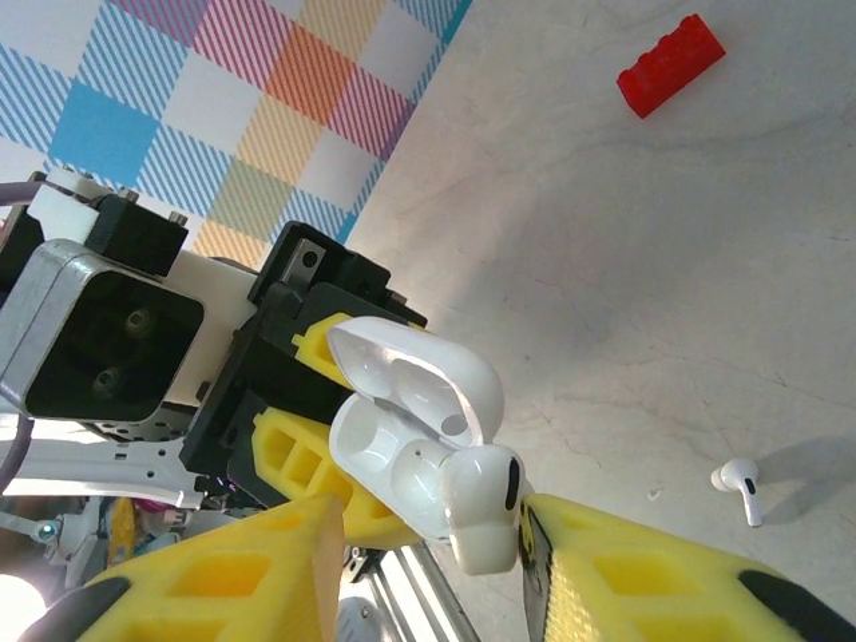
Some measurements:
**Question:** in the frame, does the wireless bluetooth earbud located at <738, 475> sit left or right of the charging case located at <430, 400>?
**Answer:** right

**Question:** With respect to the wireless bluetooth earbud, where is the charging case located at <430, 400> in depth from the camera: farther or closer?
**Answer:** closer

